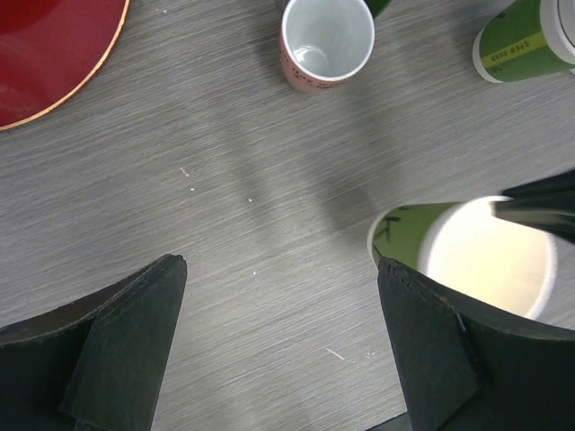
Tell me how much farther the gripper must advance to line up with the cream-lined green paper cup near <498, 260>. Use a full sentence.
The axial distance from the jaws to the cream-lined green paper cup near <498, 260> is 33 mm.
Is the fingertip distance to the small red-and-white cup near <328, 35> shorter than 390 mm? Answer yes or no.
Yes
To center the gripper on the cream-lined green paper cup near <498, 260>, go left or right? Use a full sentence.
To line up with the cream-lined green paper cup near <498, 260>, the gripper must shift right.
